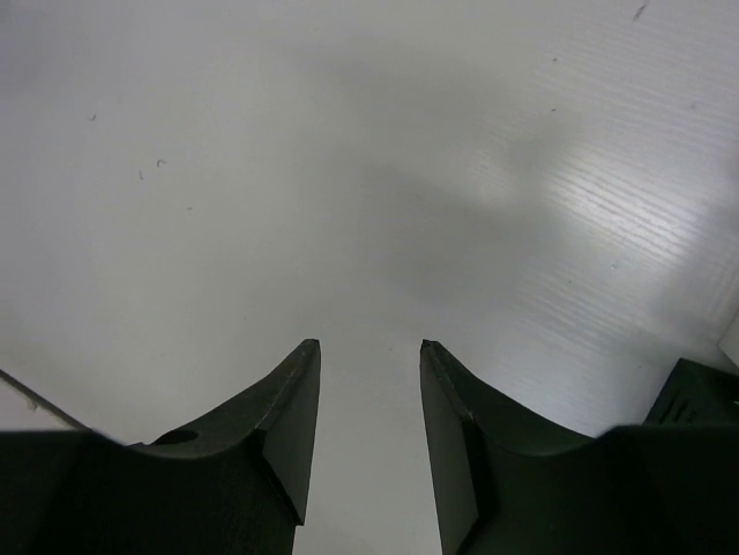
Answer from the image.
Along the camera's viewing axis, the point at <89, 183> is 37.3 centimetres out.
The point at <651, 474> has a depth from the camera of 3.2 centimetres.
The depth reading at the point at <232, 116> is 32.0 centimetres.
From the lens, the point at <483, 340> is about 30.4 centimetres away.
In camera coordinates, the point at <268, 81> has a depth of 30.6 centimetres.
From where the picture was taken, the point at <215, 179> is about 33.6 centimetres away.
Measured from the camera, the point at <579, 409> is 29.5 centimetres away.
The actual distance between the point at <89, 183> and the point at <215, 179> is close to 12.4 centimetres.
